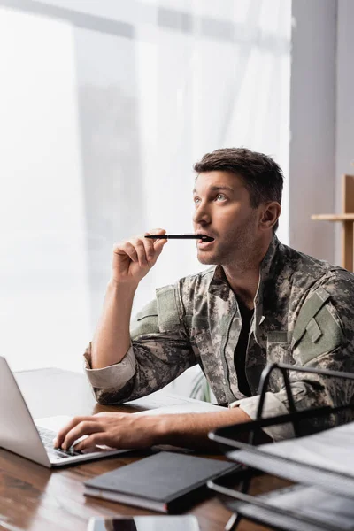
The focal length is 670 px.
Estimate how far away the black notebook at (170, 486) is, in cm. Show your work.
Edge pixels: (85, 492), (239, 466)
Real size ≈ 20.9 cm
Size in the image = √((239 - 85)² + (492 - 466)²) = 156 px
Depth = focal length · real size / size in the image = 670 · 20.9 / 156 = 89.8 cm
